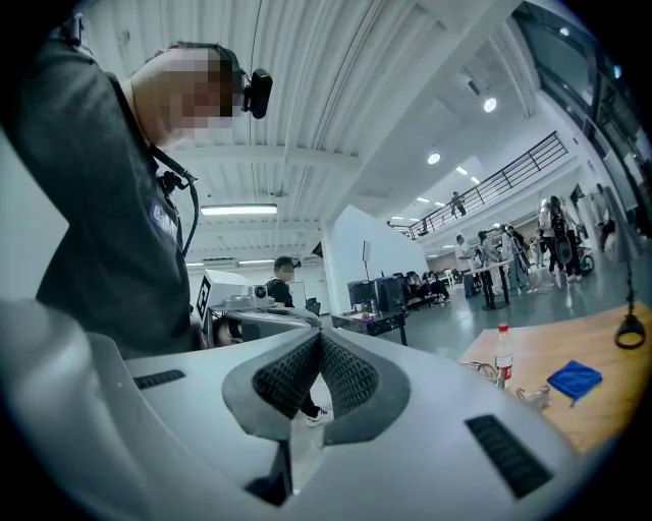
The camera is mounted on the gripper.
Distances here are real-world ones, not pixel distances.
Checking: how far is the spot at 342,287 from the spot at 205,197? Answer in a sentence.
I get 3.07m.
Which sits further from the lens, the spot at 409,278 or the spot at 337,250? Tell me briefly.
the spot at 409,278
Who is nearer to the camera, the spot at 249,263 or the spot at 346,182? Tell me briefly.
The spot at 346,182, it seems.
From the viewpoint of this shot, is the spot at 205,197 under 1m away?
No.
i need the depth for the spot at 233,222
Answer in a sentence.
The depth is 3.01m.
